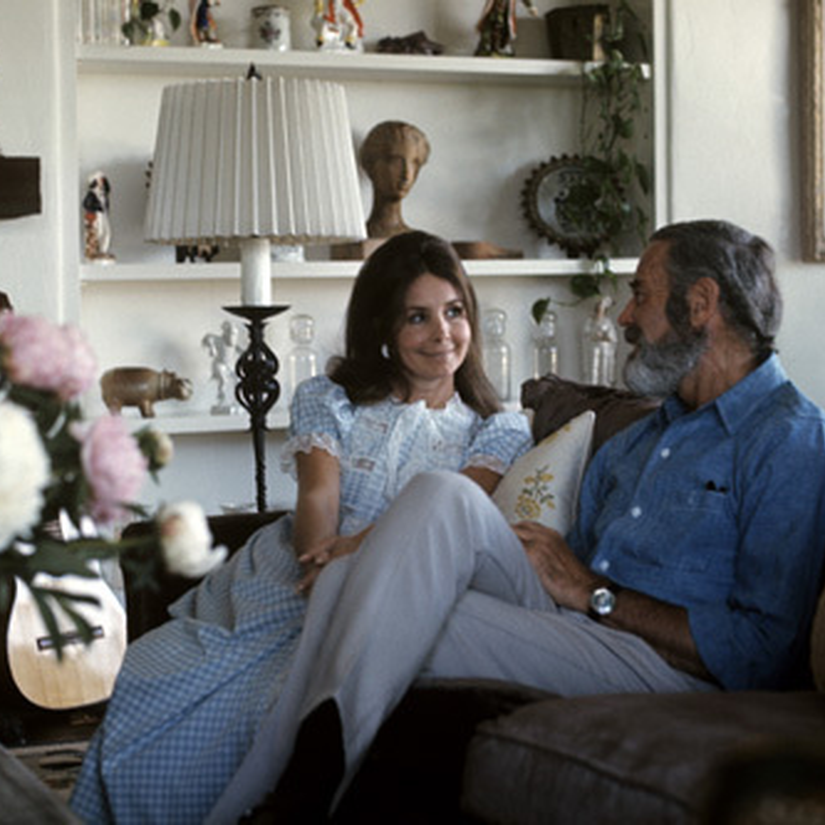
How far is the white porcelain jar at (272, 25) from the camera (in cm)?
428.1
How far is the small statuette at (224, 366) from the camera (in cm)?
428.1
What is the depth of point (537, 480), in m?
2.688
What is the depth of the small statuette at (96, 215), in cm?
417.2
